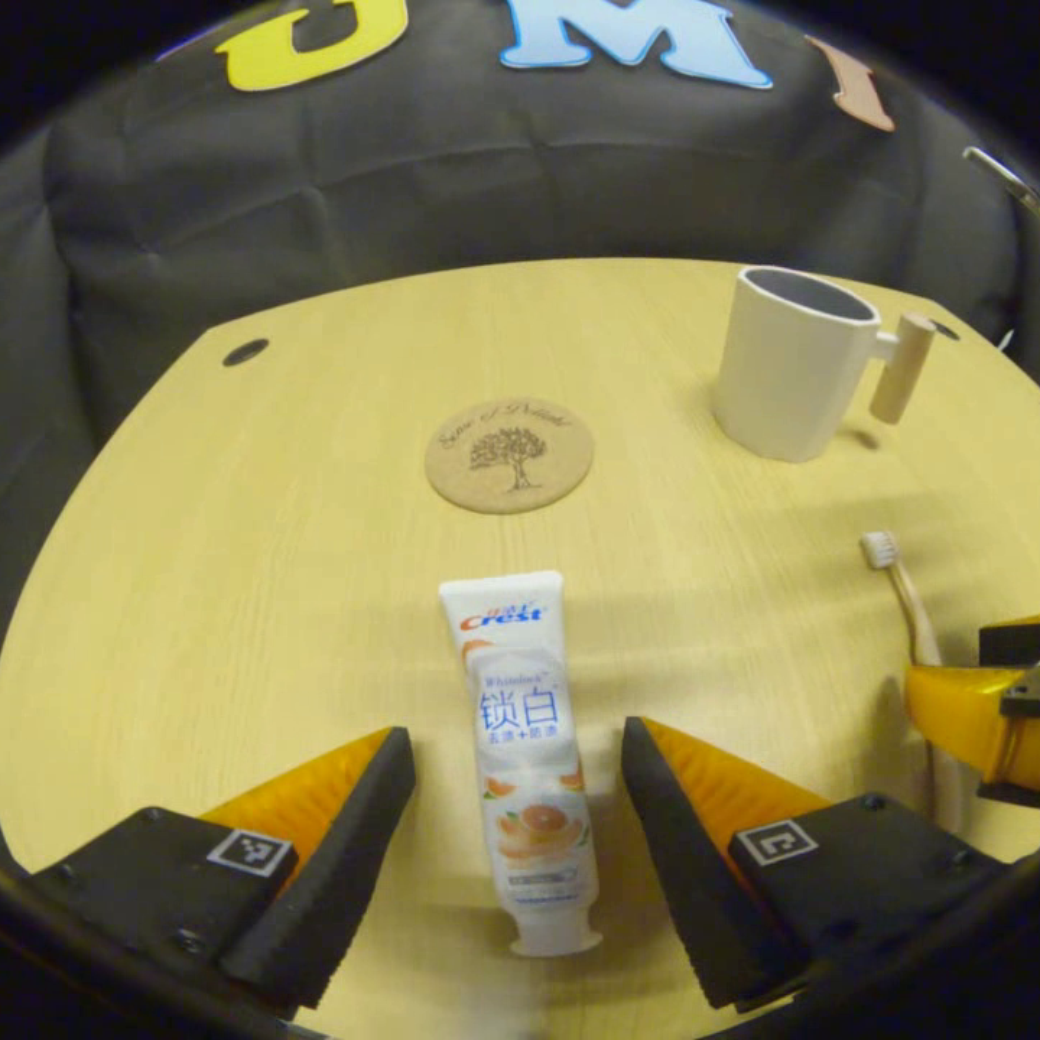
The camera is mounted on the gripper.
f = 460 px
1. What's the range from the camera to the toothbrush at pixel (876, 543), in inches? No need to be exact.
roughly 7 inches
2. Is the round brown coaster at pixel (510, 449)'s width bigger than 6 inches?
no
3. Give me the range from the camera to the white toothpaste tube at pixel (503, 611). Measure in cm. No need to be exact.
roughly 17 centimeters
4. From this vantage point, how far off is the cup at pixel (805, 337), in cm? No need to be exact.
roughly 16 centimeters
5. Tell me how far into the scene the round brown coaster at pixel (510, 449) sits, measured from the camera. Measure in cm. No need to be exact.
roughly 24 centimeters
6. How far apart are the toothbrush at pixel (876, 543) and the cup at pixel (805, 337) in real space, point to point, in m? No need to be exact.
roughly 0.12 meters
